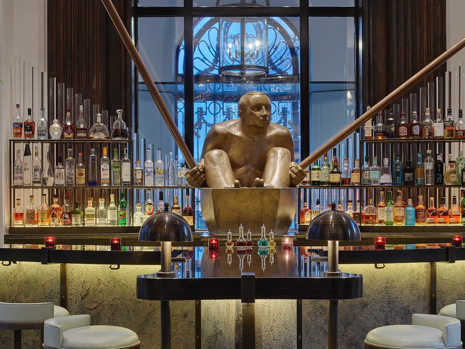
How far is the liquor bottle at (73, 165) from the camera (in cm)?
644.1
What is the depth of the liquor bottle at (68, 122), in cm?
644.1
